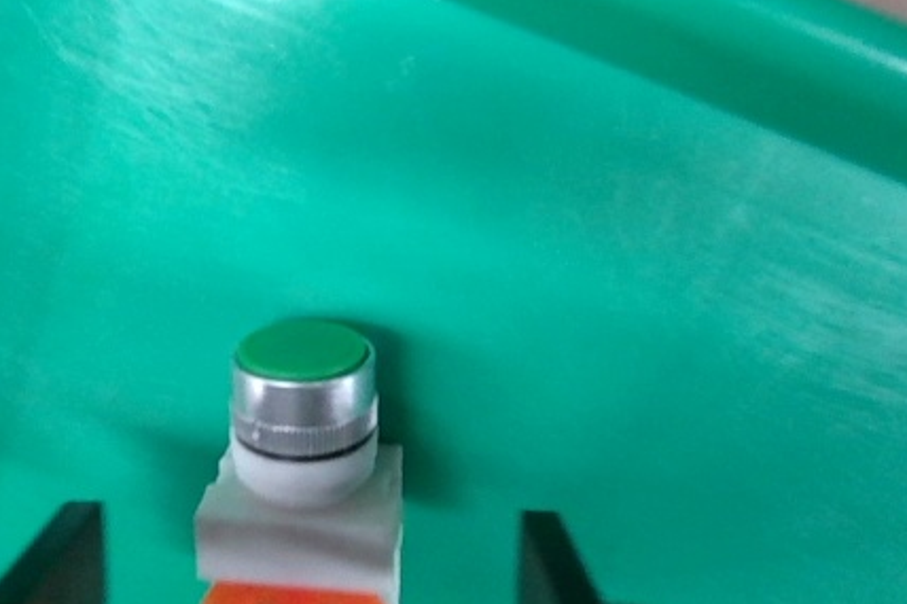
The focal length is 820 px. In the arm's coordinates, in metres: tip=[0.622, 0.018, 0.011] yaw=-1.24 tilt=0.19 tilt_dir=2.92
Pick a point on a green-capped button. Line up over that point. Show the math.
Green-capped button: at (299, 471)
Where the gripper would land: (311, 567)
Error right in the image ≈ 0.001 m
Error up in the image ≈ 0.027 m
Image right, in the arm's axes = (cos(yaw), sin(yaw)) = (cos(-1.24), sin(-1.24)) = (0.325, -0.946)
Image up, in the arm's axes = (-sin(yaw), cos(yaw)) = (0.946, 0.325)
Move = error right · image right + error up · image up = 0.001 · (0.325, -0.946) + 0.027 · (0.946, 0.325) = (0.026, 0.008) m
Goal = tip + move = (0.622, 0.018) + (0.026, 0.008) = (0.648, 0.026) m
Length of the move = √(0.026² + 0.008²) = 0.027 m
Lined up to begin with (within 0.02 m)? 0.027 ≥ 0.02, so no
